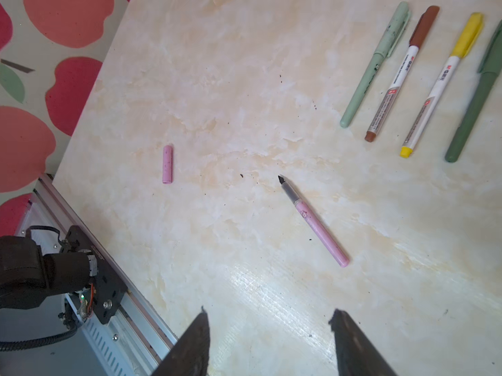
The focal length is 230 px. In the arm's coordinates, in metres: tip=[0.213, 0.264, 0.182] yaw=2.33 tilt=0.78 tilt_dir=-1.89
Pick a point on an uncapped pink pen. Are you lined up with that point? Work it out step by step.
Uncapped pink pen: pixel (315, 222)
Where the gripper would land, going straight down: (335, 274)
Error right in the image ≈ -0.016 m
Error up in the image ≈ 0.051 m
Image right, in the arm's axes = (cos(yaw), sin(yaw)) = (cos(2.33), sin(2.33)) = (-0.688, 0.725)
Image up, in the arm's axes = (-sin(yaw), cos(yaw)) = (-0.725, -0.688)
Move = error right × image right + error up × image up = -0.016 × (-0.688, 0.725) + 0.051 × (-0.725, -0.688) = (-0.026, -0.047) m
Target = tip + move = (0.213, 0.264) + (-0.026, -0.047) = (0.187, 0.217) m
Length of the move = √((-0.026)² + (-0.047)²) = 0.054 m
Lined up (within 0.02 m)? 0.054 ≥ 0.02, so no
